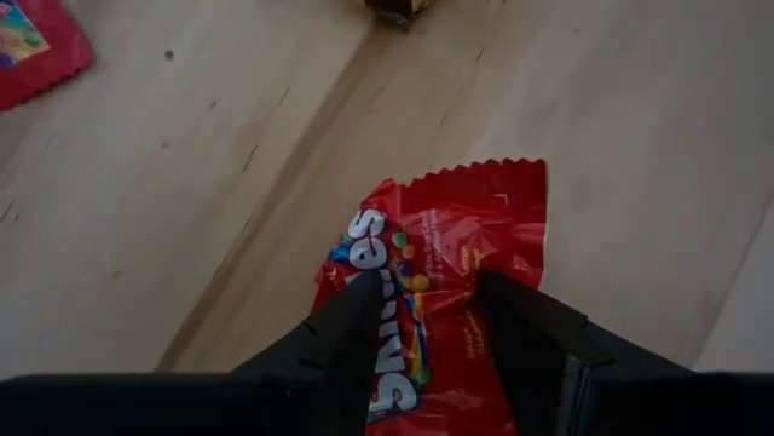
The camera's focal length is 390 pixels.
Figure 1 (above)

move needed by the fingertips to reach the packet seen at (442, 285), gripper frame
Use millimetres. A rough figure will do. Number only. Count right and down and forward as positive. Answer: +3, -6, -9
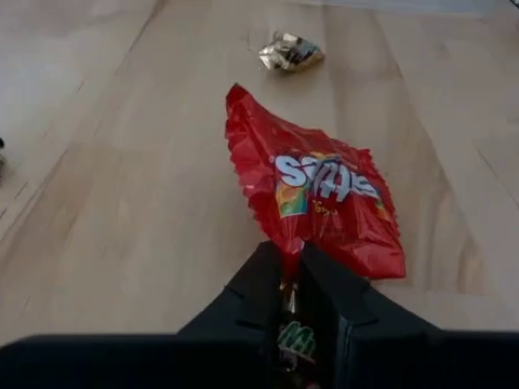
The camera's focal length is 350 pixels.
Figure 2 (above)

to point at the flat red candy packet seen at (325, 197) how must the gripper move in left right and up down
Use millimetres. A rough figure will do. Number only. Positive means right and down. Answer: +13, -20
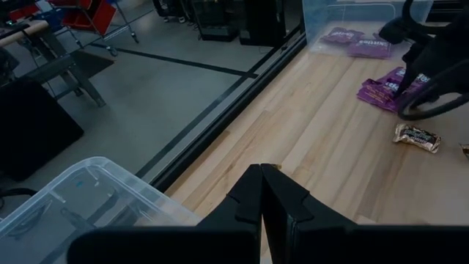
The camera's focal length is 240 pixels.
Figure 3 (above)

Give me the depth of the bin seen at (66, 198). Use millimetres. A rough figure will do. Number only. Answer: 228
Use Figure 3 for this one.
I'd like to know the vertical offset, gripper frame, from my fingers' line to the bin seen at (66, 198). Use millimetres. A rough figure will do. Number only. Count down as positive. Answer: +81
